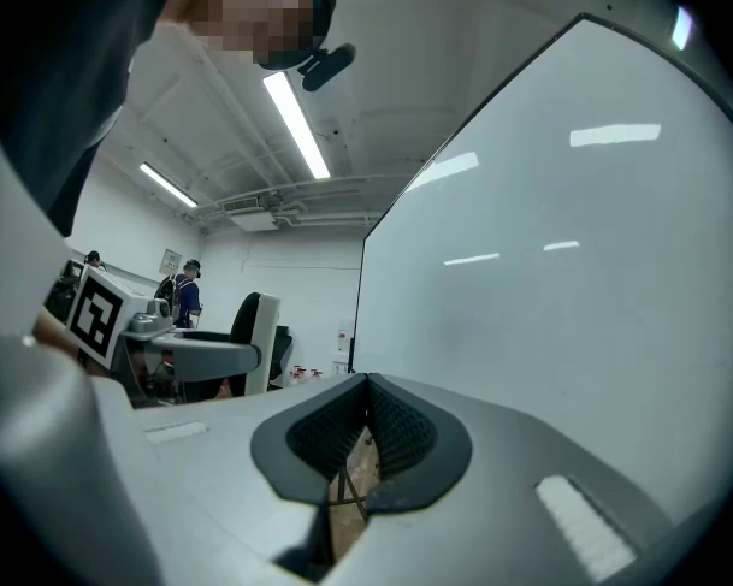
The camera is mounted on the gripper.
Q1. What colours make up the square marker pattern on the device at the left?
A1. Black and white

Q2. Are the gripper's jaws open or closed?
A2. Closed, with the tips touching

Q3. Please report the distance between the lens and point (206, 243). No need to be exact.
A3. 3.6m

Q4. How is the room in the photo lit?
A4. It is lit by bright strip lights on the ceiling.

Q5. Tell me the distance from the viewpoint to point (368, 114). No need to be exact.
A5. 1.7m

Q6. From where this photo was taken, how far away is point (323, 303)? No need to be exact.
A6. 2.9m

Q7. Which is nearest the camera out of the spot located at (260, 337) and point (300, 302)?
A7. the spot located at (260, 337)

